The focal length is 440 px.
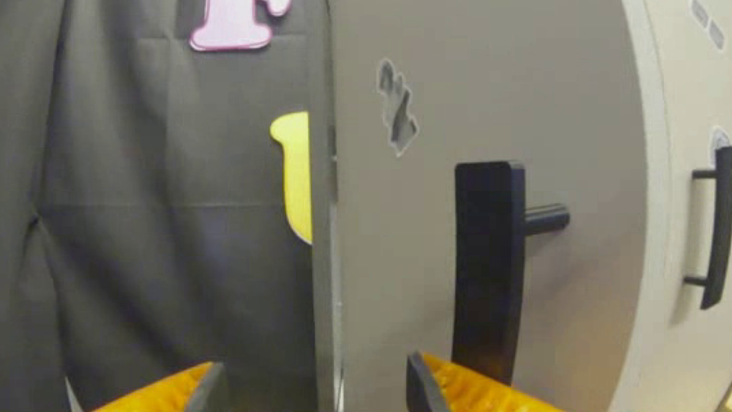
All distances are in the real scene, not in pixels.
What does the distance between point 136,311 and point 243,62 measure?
0.607 metres

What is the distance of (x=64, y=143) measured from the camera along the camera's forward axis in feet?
2.317

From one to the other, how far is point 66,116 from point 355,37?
0.724 meters

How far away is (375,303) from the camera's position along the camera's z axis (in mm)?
298

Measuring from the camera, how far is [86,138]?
71.8 cm

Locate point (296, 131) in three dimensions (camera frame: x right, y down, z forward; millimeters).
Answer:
(-127, -154, 781)

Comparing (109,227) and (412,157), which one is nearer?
(412,157)

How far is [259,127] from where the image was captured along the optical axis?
797mm

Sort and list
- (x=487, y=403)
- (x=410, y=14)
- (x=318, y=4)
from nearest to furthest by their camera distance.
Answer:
(x=487, y=403)
(x=410, y=14)
(x=318, y=4)

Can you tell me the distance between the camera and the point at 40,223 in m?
0.692

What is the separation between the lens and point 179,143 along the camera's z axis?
0.765 meters

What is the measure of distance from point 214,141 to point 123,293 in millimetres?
391

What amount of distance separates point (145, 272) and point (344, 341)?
568 mm

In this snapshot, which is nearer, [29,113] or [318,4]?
[318,4]

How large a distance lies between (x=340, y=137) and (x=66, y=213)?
2.246 ft

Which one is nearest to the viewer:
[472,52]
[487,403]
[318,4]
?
[487,403]

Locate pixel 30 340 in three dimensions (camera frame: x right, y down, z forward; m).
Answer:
(-0.620, 0.328, 0.621)

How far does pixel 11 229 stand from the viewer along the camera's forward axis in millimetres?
606

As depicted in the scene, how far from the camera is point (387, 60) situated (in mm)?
257

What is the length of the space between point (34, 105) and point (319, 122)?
71.1cm

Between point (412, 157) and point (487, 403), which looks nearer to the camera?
point (487, 403)

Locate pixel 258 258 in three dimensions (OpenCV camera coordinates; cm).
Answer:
(-19.7, 11.5, 79.1)

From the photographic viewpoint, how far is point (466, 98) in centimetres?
19.6
